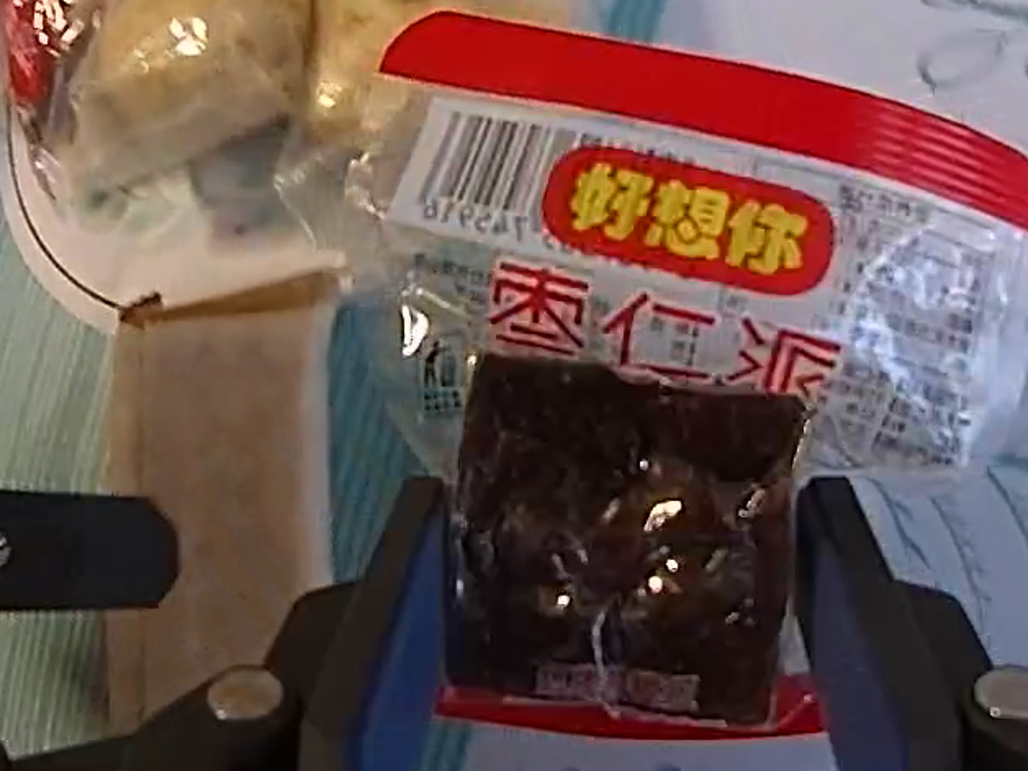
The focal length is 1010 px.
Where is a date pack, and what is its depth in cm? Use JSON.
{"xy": [631, 526], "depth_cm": 10.4}
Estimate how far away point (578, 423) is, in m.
0.106
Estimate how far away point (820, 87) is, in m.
0.113
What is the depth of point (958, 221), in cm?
11.1
